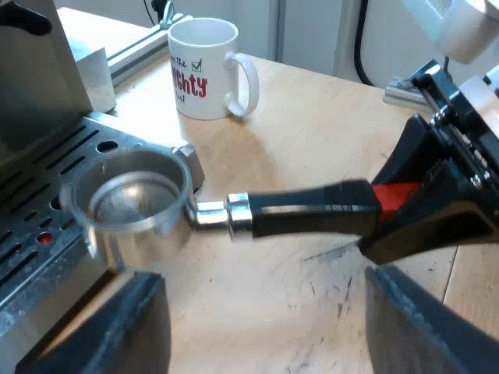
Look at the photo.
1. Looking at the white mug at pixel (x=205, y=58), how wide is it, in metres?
about 0.099 meters
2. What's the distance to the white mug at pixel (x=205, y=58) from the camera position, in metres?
about 0.525 meters
